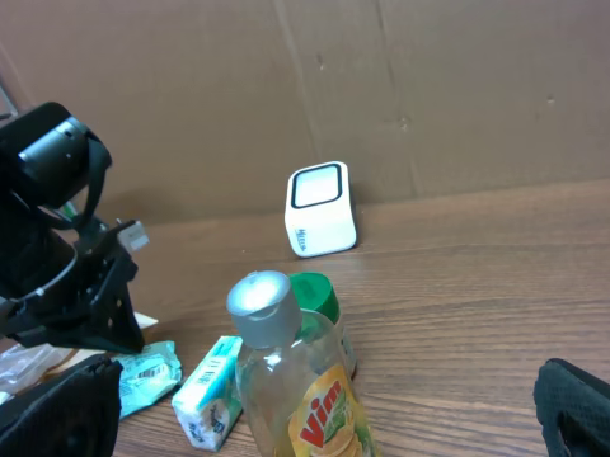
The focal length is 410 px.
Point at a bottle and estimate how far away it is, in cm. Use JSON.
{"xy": [308, 420], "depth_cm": 19.8}
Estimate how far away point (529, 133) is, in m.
0.536
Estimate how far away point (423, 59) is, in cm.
53.7
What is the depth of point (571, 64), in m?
0.482
